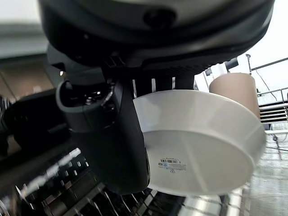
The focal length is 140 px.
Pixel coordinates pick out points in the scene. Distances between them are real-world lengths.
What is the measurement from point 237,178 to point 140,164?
105 millimetres

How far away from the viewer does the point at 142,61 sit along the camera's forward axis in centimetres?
5.5

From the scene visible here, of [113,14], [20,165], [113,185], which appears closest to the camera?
[113,14]

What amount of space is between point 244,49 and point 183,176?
0.405ft

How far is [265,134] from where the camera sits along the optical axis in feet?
0.38

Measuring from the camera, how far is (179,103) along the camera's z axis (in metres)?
0.10

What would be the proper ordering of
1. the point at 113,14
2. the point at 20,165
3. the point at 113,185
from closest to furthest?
1. the point at 113,14
2. the point at 113,185
3. the point at 20,165

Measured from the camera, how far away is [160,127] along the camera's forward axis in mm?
96

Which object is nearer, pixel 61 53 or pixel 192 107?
pixel 61 53

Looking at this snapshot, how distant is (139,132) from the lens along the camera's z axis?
3.09 inches

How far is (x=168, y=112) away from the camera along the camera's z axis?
3.88 inches

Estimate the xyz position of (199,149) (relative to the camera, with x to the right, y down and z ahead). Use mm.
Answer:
(43, 27, 104)

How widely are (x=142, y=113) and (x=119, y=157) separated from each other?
43 millimetres

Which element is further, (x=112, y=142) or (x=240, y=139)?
(x=240, y=139)

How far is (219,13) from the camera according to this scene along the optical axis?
0.135 ft

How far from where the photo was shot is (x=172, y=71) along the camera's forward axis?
2.94 inches

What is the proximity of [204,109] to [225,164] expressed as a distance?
5.5 cm

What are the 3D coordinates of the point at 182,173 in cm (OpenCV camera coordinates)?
(3.9, 6.0, 13.6)

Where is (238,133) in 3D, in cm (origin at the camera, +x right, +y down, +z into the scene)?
(6.9, 1.5, 10.0)

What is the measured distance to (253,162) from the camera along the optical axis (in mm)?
107

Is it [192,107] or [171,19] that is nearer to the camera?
[171,19]

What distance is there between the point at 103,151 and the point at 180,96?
6.5 cm

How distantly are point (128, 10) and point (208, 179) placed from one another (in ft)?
0.50
